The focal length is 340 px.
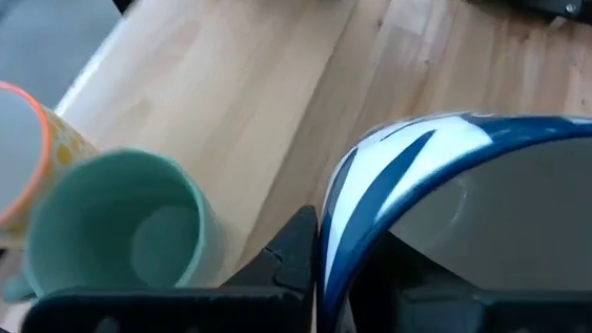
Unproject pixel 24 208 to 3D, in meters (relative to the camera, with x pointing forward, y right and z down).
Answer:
(0.172, -0.136, 0.021)

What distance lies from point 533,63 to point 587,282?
13.63 inches

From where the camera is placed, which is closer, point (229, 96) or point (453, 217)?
point (453, 217)

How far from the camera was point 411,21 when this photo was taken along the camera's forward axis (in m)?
0.39

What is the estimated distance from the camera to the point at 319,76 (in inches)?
14.22

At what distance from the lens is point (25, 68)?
131.0 centimetres

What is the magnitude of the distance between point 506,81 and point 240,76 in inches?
11.27

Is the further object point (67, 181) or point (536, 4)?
point (536, 4)

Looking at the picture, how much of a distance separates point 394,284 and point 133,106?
29.2 cm

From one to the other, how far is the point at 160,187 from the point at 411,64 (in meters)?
0.29

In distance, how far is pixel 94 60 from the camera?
0.31 meters

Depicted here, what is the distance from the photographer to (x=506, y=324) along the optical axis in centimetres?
3.6

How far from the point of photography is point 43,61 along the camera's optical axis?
1320 mm

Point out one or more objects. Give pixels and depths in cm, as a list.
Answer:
- teal green mug [122,234]: 24.6 cm

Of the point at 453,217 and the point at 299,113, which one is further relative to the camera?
the point at 299,113

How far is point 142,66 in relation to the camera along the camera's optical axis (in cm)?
30.9

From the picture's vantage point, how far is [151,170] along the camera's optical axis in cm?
20.4

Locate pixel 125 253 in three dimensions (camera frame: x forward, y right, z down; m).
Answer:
(0.247, -0.123, 0.063)
